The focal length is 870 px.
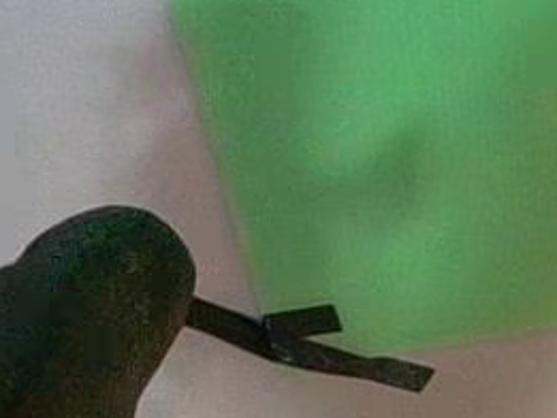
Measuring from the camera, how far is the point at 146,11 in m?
0.27

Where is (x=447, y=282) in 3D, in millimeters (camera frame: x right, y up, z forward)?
(67, -29, 338)

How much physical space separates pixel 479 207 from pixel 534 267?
40 millimetres

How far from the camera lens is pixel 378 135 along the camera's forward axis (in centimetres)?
29.6

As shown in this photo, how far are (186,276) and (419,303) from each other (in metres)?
0.25

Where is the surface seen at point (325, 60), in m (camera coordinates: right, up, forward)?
(0.016, 0.048, 0.279)

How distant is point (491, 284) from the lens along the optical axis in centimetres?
33.9

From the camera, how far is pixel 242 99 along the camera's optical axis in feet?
0.94

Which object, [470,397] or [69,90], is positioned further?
[470,397]

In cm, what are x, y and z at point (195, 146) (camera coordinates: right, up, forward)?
(-2.8, 2.1, 29.8)

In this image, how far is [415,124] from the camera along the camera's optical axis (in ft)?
0.96

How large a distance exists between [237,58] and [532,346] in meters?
0.18

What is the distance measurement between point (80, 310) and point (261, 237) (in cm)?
24.3

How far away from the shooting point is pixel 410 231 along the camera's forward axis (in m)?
0.32

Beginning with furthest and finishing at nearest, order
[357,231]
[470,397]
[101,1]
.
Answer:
[470,397] > [357,231] > [101,1]

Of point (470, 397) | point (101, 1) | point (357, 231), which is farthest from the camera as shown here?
point (470, 397)

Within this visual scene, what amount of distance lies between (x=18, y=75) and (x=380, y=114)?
11.8cm

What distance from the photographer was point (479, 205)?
315mm

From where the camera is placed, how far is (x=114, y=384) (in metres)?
0.08

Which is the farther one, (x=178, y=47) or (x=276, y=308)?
(x=276, y=308)

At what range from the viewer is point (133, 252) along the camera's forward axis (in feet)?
0.29

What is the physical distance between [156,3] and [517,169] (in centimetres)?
13.8

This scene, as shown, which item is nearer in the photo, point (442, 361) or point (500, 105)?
point (500, 105)
